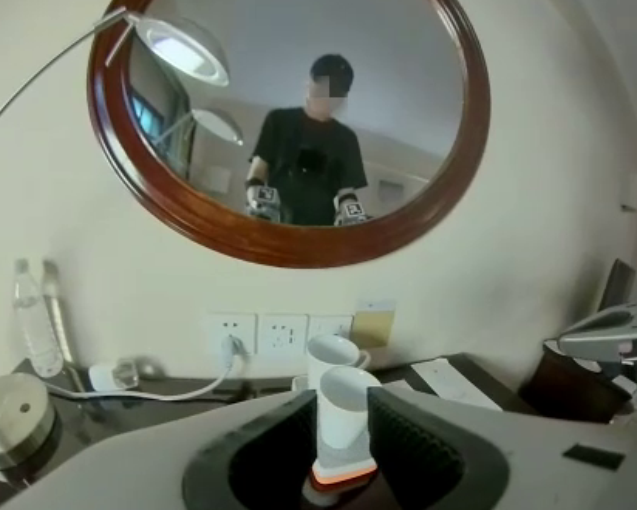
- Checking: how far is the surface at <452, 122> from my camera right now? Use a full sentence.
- Seen from the camera, the surface at <452, 122> lies at a depth of 42.9 centimetres.
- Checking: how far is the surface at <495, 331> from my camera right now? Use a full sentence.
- Seen from the camera, the surface at <495, 331> lies at a depth of 62.2 centimetres.
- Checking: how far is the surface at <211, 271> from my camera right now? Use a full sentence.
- Seen from the camera, the surface at <211, 271> lies at a depth of 37.7 centimetres.
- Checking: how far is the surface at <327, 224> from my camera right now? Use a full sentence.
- Seen from the camera, the surface at <327, 224> lies at a depth of 39.4 centimetres.
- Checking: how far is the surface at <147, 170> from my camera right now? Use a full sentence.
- Seen from the camera, the surface at <147, 170> lies at a depth of 30.1 centimetres.
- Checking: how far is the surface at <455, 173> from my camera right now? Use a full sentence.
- Seen from the camera, the surface at <455, 173> lies at a depth of 44.1 centimetres.
